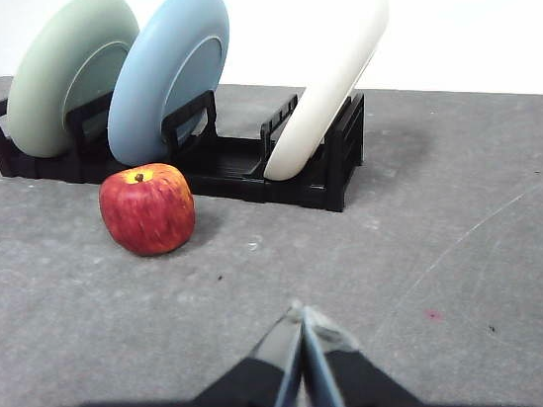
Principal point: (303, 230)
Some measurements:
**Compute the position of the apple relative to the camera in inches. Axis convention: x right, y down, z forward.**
(-4.6, -0.8, 13.3)

